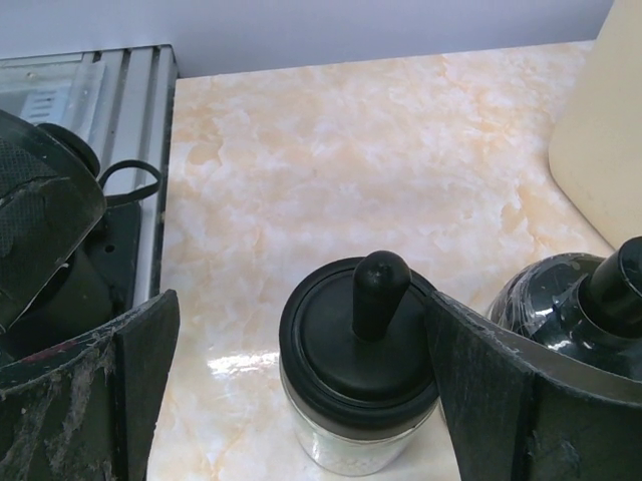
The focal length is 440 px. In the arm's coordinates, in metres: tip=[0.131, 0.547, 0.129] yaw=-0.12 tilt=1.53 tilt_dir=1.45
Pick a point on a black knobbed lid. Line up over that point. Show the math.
Black knobbed lid: pixel (355, 361)
Going straight down, the gripper lands at: (301, 307)
Gap right in the picture ≈ 0.017 m
Gap up in the picture ≈ -0.020 m
Picture right, in the arm's axes = (cos(yaw), sin(yaw)) = (cos(-0.12), sin(-0.12)) = (0.993, -0.120)
Picture up, in the arm's axes = (-sin(yaw), cos(yaw)) = (0.120, 0.993)
Move = gap right · picture right + gap up · picture up = 0.017 · (0.993, -0.120) + (-0.020) · (0.120, 0.993) = (0.014, -0.022) m
Target = tip + move = (0.131, 0.547) + (0.014, -0.022) = (0.145, 0.525) m
Length of the move = √(0.014² + (-0.022)²) = 0.026 m
Lined up to begin with (within 0.02 m)? 0.026 ≥ 0.02, so no
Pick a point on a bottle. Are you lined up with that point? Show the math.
Bottle: pixel (595, 306)
Going straight down, the gripper lands at: (301, 307)
Gap right in the picture ≈ 0.091 m
Gap up in the picture ≈ -0.010 m
Picture right, in the arm's axes = (cos(yaw), sin(yaw)) = (cos(-0.12), sin(-0.12)) = (0.993, -0.120)
Picture up, in the arm's axes = (-sin(yaw), cos(yaw)) = (0.120, 0.993)
Move = gap right · picture right + gap up · picture up = 0.091 · (0.993, -0.120) + (-0.010) · (0.120, 0.993) = (0.089, -0.021) m
Target = tip + move = (0.131, 0.547) + (0.089, -0.021) = (0.220, 0.526) m
Length of the move = √(0.089² + (-0.021)²) = 0.091 m
Lined up (within 0.02 m)? 0.091 ≥ 0.02, so no
